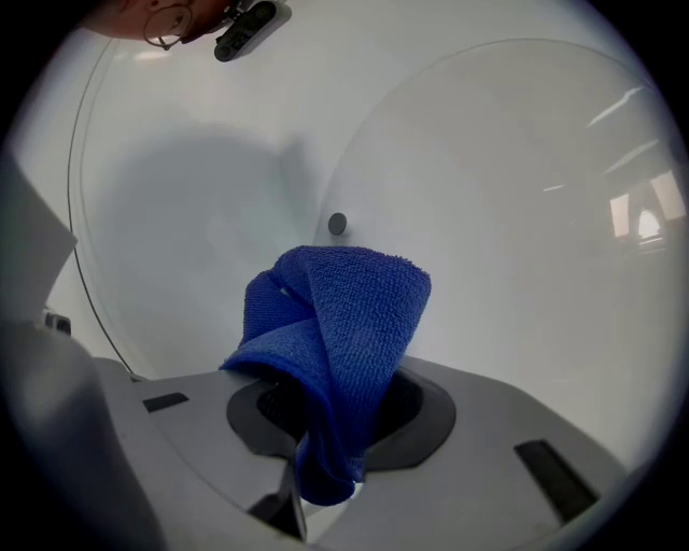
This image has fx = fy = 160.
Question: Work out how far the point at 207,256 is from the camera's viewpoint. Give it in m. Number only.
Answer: 0.404

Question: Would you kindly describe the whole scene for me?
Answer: A wide-angle, round-edged view shows a crumpled blue cloth at the dark jaws of a grey gripper. Behind it are glossy white surfaces with a small dark round knob and some bright reflections on the right. Part of a reddish-orange object with a metal ring and a small dark device can be seen at the top left.

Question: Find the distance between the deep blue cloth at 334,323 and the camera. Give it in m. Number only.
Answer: 0.076

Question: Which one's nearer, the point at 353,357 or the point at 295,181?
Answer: point at 353,357

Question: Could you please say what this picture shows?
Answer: A folded, textured blue cloth is held up by a grey and black gripper in front of a smooth, glossy white surface.

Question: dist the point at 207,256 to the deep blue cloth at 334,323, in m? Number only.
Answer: 0.532

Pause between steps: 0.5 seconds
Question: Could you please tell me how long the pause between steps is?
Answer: 0.5 seconds

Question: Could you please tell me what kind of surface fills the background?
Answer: The background is a smooth, shiny white surface.

